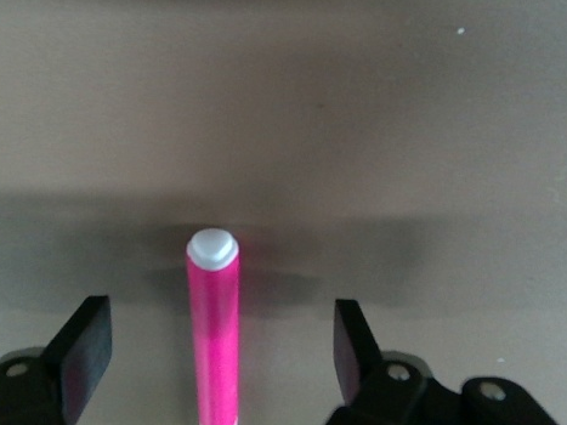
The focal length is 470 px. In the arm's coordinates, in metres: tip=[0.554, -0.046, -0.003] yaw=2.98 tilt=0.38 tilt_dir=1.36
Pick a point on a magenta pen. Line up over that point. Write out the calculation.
Magenta pen: at (214, 339)
Spot straight below the gripper: (225, 316)
Gap right in the image ≈ -0.003 m
Gap up in the image ≈ 0.001 m
Image right, in the arm's axes = (cos(yaw), sin(yaw)) = (cos(2.98), sin(2.98)) = (-0.987, 0.161)
Image up, in the arm's axes = (-sin(yaw), cos(yaw)) = (-0.161, -0.987)
Move = gap right * image right + gap up * image up = -0.003 * (-0.987, 0.161) + 0.001 * (-0.161, -0.987) = (0.003, -0.001) m
Goal = tip + move = (0.554, -0.046) + (0.003, -0.001) = (0.557, -0.047) m
Length of the move = sqrt(0.003^2 + (-0.001)^2) = 0.003 m
Lined up before moving (within 0.02 m)? 0.003 < 0.02, so yes
